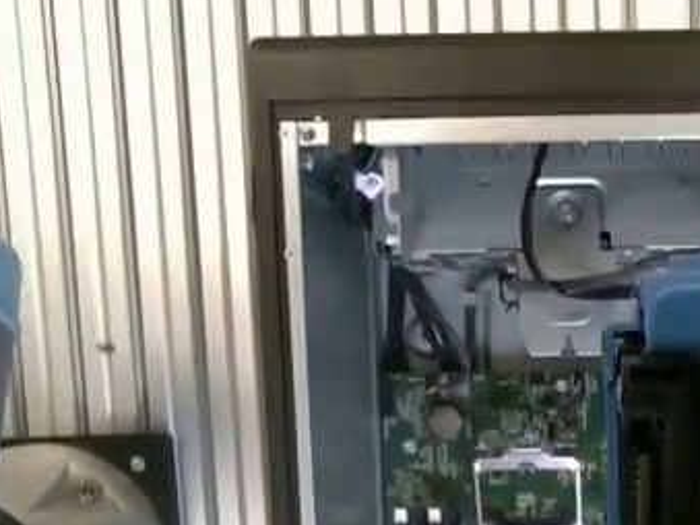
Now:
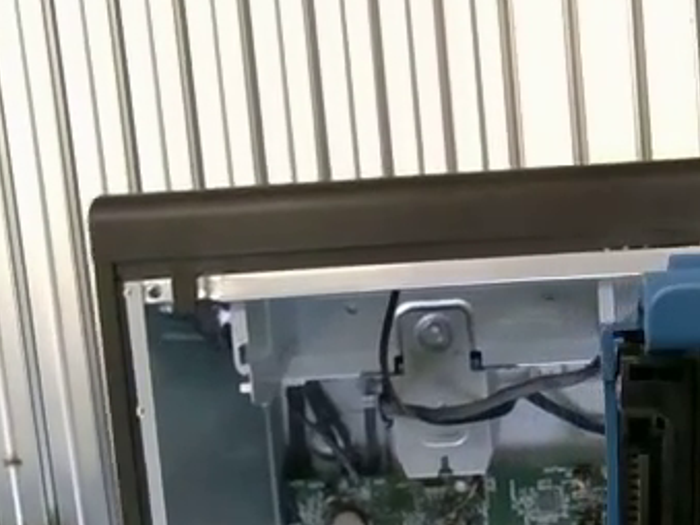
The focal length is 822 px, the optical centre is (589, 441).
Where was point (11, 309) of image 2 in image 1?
[114, 194]
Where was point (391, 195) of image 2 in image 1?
[549, 47]
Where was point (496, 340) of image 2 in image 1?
[626, 220]
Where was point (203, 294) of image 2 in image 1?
[359, 137]
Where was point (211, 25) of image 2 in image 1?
out of view
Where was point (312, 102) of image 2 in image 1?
out of view
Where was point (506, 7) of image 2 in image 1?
out of view
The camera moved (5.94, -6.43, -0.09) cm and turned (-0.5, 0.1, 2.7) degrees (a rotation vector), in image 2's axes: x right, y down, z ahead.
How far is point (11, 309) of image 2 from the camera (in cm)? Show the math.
In image 1: (114, 194)
Lens distortion: too large to triangulate
Depth by eye ~ 52.6 cm
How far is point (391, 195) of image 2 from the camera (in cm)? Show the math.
In image 1: (549, 47)
Lens distortion: small
With the camera's turn undone = (549, 47) rotated by (0.5, -0.1, -2.7) degrees = (529, 40)
Shift in y = 40 - 195 = -155 px
Pixels from centre = 40 - 441 = -401 px
Depth = (focal length * move down - pixels from centre * move ahead) / shift = (822 * (-6.43) - (-401) * (-0.09)) / (-155) = (-5285.46 - 36.09) / (-155) = -5321.55 / (-155) = 34.3 cm
